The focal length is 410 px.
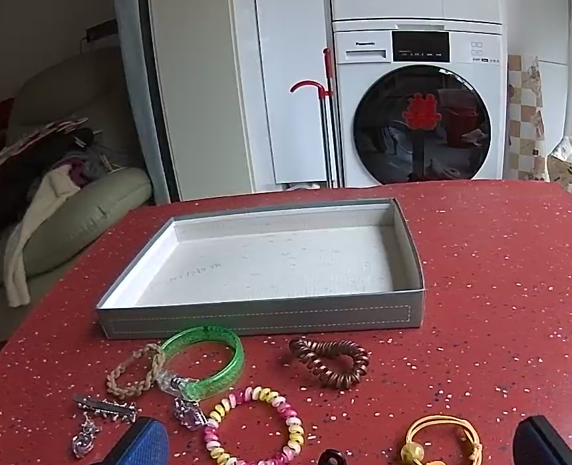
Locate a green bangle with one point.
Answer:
(204, 358)

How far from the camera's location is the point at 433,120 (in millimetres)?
1338

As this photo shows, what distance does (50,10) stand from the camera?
1.864 metres

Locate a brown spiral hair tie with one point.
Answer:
[330,362]

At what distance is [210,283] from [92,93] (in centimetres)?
149.2

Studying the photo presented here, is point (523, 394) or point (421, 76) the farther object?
point (421, 76)

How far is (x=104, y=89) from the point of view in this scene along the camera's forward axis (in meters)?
1.535

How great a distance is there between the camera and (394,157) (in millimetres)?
1423

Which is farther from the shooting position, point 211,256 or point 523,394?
point 211,256

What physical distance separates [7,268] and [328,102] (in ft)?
3.557

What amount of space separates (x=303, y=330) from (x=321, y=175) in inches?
49.95

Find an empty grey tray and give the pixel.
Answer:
(264, 315)

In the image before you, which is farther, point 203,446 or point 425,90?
point 425,90

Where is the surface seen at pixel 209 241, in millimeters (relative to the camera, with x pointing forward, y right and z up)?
(522, -99, -10)

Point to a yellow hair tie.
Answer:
(439, 452)

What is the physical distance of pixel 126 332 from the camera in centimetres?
34.9

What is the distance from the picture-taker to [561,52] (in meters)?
1.261

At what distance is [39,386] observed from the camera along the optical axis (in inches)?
12.33

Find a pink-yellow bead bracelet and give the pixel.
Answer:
(254, 438)

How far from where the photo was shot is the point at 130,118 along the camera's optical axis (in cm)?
150.8

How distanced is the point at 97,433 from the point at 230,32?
1102mm

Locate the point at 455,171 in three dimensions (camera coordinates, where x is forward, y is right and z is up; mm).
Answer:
(1395, 607, 240)
